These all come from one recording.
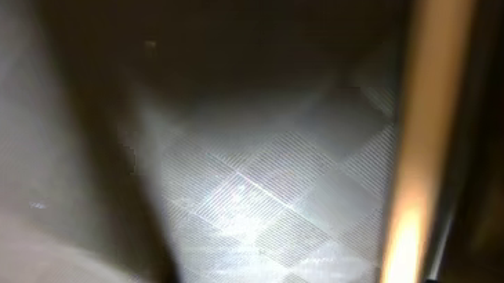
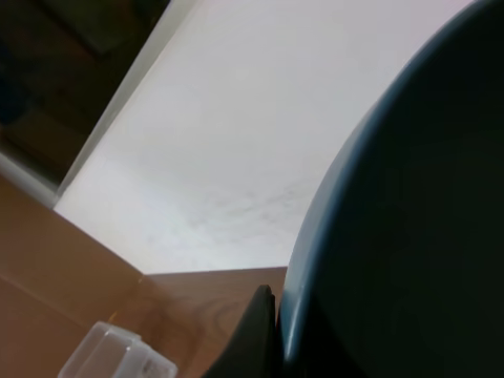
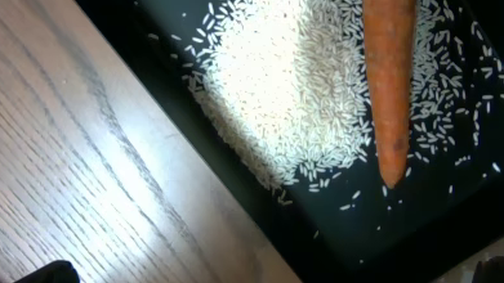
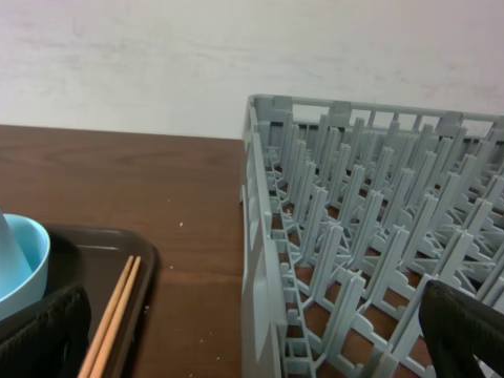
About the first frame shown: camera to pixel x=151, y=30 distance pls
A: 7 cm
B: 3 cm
A

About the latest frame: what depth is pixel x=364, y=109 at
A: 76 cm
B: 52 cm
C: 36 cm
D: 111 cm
B

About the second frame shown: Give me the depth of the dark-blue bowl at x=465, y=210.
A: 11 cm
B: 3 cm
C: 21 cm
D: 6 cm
A

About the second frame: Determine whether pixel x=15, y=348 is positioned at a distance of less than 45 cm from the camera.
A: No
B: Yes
A

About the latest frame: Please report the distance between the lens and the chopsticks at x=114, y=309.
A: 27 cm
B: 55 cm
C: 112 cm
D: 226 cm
A

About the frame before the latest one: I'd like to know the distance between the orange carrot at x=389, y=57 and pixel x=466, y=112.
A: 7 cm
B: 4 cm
A

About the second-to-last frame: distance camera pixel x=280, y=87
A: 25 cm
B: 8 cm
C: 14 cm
A

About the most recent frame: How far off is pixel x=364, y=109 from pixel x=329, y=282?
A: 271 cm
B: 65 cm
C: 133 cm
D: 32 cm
D

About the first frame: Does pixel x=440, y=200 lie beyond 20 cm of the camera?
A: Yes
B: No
B

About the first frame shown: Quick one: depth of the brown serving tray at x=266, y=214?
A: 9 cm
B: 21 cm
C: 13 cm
A

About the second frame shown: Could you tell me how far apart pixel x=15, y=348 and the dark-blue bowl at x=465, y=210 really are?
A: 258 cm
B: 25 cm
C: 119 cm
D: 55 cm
C

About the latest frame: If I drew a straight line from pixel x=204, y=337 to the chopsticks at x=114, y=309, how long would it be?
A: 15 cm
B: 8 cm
B

